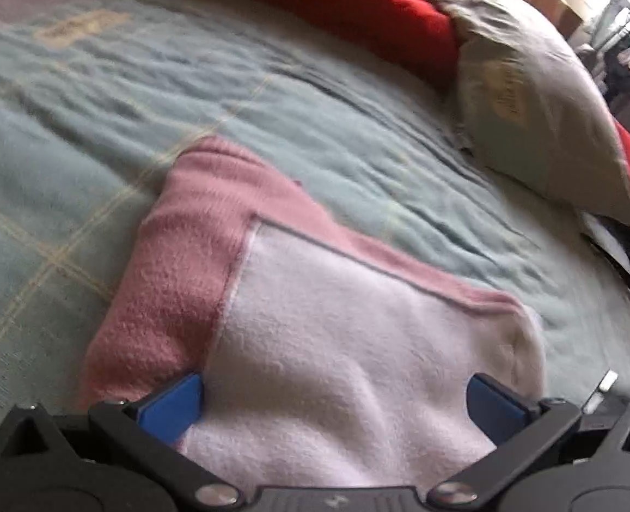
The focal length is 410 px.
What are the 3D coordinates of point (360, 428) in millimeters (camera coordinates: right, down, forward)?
(16, 62, 136)

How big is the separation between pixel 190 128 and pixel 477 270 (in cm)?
26.3

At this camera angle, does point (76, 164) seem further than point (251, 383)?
Yes

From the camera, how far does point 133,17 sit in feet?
1.203

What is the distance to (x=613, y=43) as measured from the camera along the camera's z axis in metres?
1.330

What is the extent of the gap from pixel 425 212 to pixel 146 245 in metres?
0.263

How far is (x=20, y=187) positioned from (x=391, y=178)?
298mm

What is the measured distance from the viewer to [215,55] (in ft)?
1.226

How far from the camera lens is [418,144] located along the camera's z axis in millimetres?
439

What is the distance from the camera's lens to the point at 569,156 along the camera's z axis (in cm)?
52.3

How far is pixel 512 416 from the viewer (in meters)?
0.097

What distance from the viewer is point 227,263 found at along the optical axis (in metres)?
0.150

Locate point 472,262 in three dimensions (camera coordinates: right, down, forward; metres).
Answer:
(0.138, 0.005, 0.341)

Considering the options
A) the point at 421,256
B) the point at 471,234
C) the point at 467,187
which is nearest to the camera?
the point at 421,256

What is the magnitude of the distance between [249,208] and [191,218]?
0.026 metres

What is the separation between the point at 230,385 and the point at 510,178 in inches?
20.79

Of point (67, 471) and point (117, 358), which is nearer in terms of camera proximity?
point (67, 471)

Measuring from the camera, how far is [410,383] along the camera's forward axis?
161mm

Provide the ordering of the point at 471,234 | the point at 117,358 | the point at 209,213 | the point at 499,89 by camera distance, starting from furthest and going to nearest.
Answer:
the point at 499,89 > the point at 471,234 > the point at 209,213 > the point at 117,358

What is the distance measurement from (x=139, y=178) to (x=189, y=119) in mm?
82

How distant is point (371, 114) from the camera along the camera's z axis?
43.0cm

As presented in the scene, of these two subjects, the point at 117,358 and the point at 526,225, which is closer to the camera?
the point at 117,358

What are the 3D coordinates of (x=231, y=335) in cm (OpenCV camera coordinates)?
(-2.8, 2.7, 13.4)
